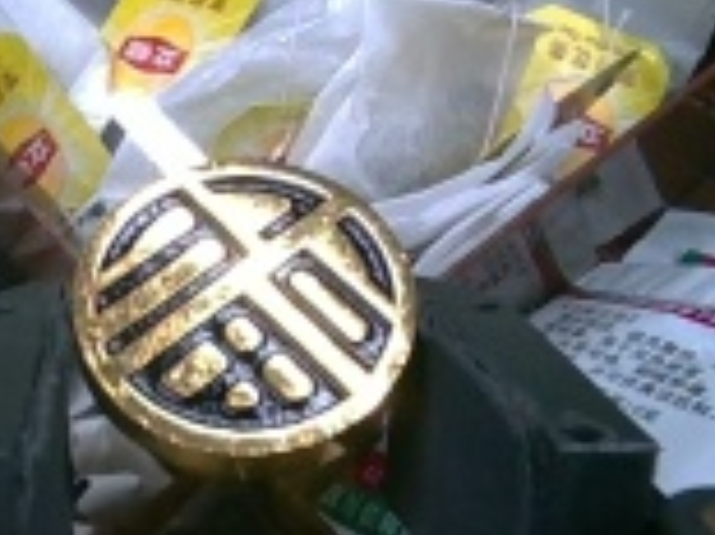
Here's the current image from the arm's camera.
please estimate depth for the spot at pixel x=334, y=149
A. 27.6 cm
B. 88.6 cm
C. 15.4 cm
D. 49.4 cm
C. 15.4 cm
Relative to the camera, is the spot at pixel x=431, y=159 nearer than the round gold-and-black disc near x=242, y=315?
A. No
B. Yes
A. No
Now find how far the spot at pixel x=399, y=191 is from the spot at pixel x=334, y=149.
1.1 cm.
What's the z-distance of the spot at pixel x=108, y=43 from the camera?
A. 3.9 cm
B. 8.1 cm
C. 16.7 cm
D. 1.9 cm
C. 16.7 cm
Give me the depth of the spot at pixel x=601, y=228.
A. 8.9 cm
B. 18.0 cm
B. 18.0 cm
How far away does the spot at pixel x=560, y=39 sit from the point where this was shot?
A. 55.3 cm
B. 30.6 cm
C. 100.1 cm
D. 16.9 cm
D. 16.9 cm
